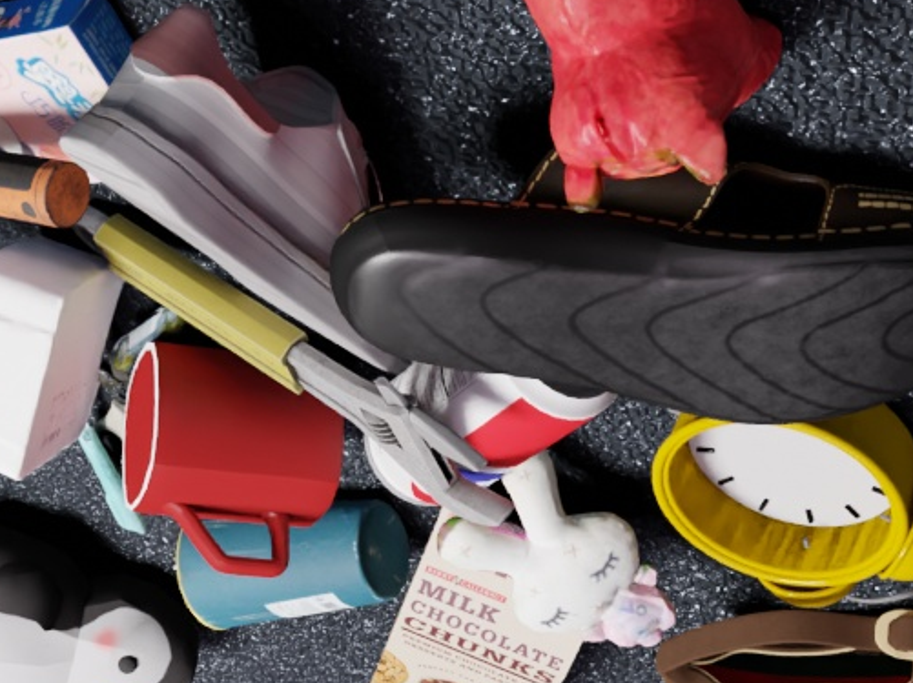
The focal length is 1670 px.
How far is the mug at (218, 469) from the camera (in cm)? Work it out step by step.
Edge pixels: (126, 391), (333, 502)
Physical size ~ 12.0 cm
Apparent size = sqrt((333 - 126)**2 + (502 - 391)**2) = 235 px
Depth = focal length * physical size / apparent size = 1670 * 12.0 / 235 = 85.3 cm
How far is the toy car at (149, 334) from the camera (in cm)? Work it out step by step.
Edge pixels: (109, 370), (176, 312)
Physical size ~ 4.6 cm
Apparent size = sqrt((176 - 109)**2 + (370 - 312)**2) = 89 px
Depth = focal length * physical size / apparent size = 1670 * 4.6 / 89 = 86.3 cm
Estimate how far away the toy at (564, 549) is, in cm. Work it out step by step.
Edge pixels: (501, 480), (672, 629)
Physical size ~ 11.4 cm
Apparent size = sqrt((672 - 501)**2 + (629 - 480)**2) = 227 px
Depth = focal length * physical size / apparent size = 1670 * 11.4 / 227 = 83.9 cm
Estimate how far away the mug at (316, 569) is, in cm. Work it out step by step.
Edge pixels: (176, 582), (410, 548)
Physical size ~ 13.9 cm
Apparent size = sqrt((410 - 176)**2 + (582 - 548)**2) = 236 px
Depth = focal length * physical size / apparent size = 1670 * 13.9 / 236 = 98.4 cm
